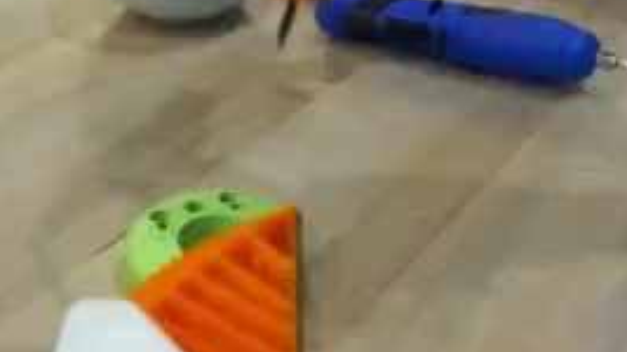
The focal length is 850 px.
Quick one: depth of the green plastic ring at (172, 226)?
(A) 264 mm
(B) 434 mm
(B) 434 mm
